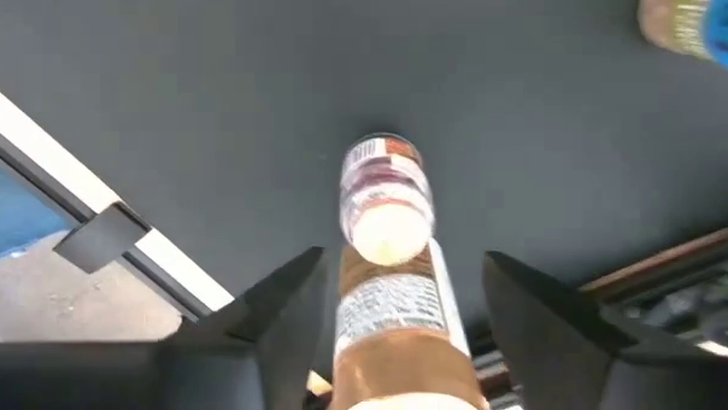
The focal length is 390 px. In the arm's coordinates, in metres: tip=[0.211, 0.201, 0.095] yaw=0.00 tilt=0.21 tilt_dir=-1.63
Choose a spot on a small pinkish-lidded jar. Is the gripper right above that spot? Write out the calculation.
Small pinkish-lidded jar: pixel (388, 203)
Spot straight below the gripper: (395, 121)
Gap right in the image ≈ -0.004 m
Gap up in the image ≈ -0.011 m
Image right, in the arm's axes = (cos(yaw), sin(yaw)) = (cos(0.00), sin(0.00)) = (1.000, 0.000)
Image up, in the arm's axes = (-sin(yaw), cos(yaw)) = (0.000, 1.000)
Move = gap right · image right + gap up · image up = -0.004 · (1.000, 0.000) + (-0.011) · (0.000, 1.000) = (-0.004, -0.011) m
New position = tip + move = (0.211, 0.201) + (-0.004, -0.011) = (0.207, 0.190) m
Distance to move = √((-0.004)² + (-0.011)²) = 0.012 m
Lined up (within 0.02 m)? 0.012 < 0.02, so yes
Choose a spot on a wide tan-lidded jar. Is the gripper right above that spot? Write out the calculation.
Wide tan-lidded jar: pixel (394, 321)
Spot straight below the gripper: (395, 121)
Gap right in the image ≈ -0.002 m
Gap up in the image ≈ -0.043 m
Image right, in the arm's axes = (cos(yaw), sin(yaw)) = (cos(0.00), sin(0.00)) = (1.000, 0.000)
Image up, in the arm's axes = (-sin(yaw), cos(yaw)) = (0.000, 1.000)
Move = gap right · image right + gap up · image up = -0.002 · (1.000, 0.000) + (-0.043) · (0.000, 1.000) = (-0.002, -0.043) m
New position = tip + move = (0.211, 0.201) + (-0.002, -0.043) = (0.209, 0.158) m
Distance to move = √((-0.002)² + (-0.043)²) = 0.043 m
Lined up (within 0.02 m)? 0.043 ≥ 0.02, so no
